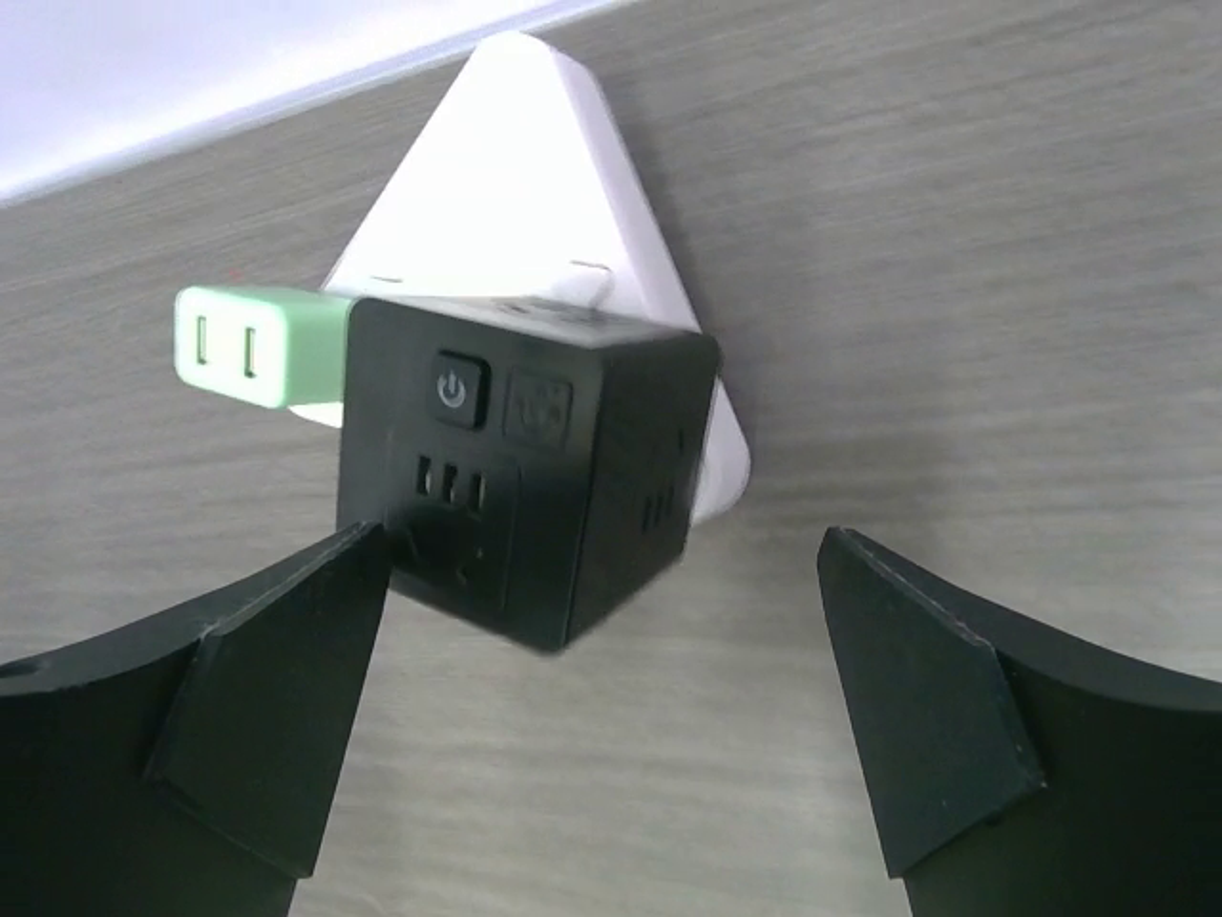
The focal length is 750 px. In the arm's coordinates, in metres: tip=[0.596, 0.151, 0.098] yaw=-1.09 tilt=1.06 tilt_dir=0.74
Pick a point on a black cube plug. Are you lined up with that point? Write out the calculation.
Black cube plug: pixel (524, 434)
Where the gripper would land if lowered vertically: (599, 547)
Offset right in the picture ≈ -0.002 m
Offset up in the picture ≈ 0.019 m
Picture right, in the arm's axes = (cos(yaw), sin(yaw)) = (cos(-1.09), sin(-1.09)) = (0.462, -0.887)
Picture up, in the arm's axes = (-sin(yaw), cos(yaw)) = (0.887, 0.462)
Move = offset right × picture right + offset up × picture up = -0.002 × (0.462, -0.887) + 0.019 × (0.887, 0.462) = (0.016, 0.011) m
New position = tip + move = (0.596, 0.151) + (0.016, 0.011) = (0.612, 0.162) m
Length of the move = √(0.016² + 0.011²) = 0.019 m
Lined up (within 0.02 m)? 0.019 < 0.02, so yes
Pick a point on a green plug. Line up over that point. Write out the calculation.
Green plug: pixel (256, 344)
Where the gripper would land if lowered vertically: (599, 547)
Offset right in the picture ≈ -0.086 m
Offset up in the picture ≈ 0.048 m
Picture right, in the arm's axes = (cos(yaw), sin(yaw)) = (cos(-1.09), sin(-1.09)) = (0.462, -0.887)
Picture up, in the arm's axes = (-sin(yaw), cos(yaw)) = (0.887, 0.462)
Move = offset right × picture right + offset up × picture up = -0.086 × (0.462, -0.887) + 0.048 × (0.887, 0.462) = (0.003, 0.098) m
New position = tip + move = (0.596, 0.151) + (0.003, 0.098) = (0.599, 0.249) m
Length of the move = √(0.003² + 0.098²) = 0.098 m
Lined up already (within 0.02 m)? 0.098 ≥ 0.02, so no
